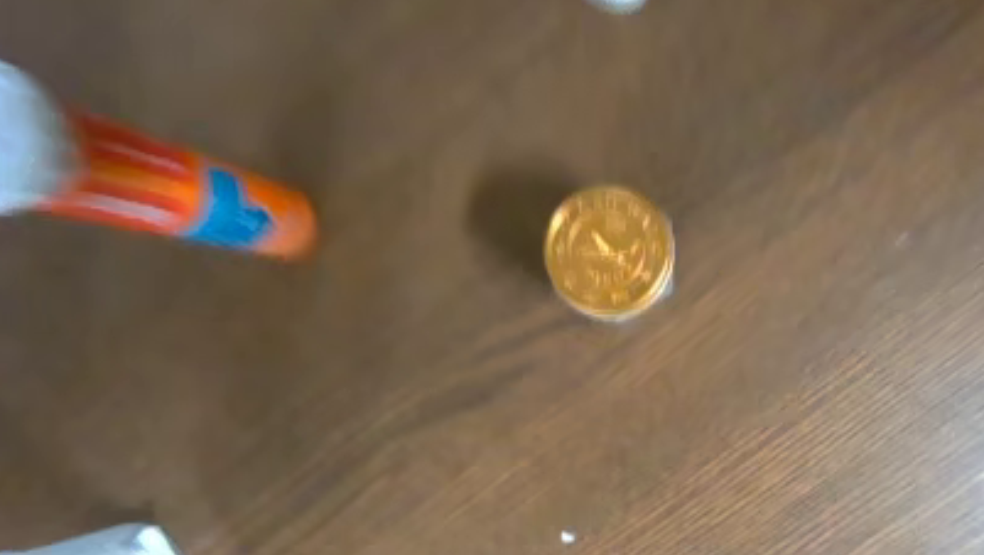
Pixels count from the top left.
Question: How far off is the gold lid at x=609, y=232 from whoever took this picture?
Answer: 243 mm.

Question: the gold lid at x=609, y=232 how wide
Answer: 39 mm.

